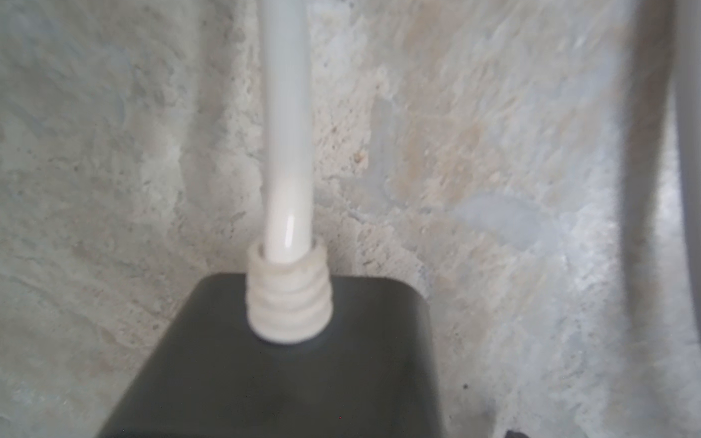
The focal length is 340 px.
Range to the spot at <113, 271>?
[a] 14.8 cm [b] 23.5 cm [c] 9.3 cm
c
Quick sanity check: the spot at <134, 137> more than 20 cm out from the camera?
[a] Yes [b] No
b
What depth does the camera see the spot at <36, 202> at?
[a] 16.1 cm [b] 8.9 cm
b
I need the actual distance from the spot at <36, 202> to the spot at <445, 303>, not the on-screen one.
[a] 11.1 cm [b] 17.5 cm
a
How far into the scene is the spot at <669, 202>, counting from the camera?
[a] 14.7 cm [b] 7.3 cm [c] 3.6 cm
b
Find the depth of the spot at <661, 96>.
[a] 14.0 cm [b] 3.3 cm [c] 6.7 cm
c
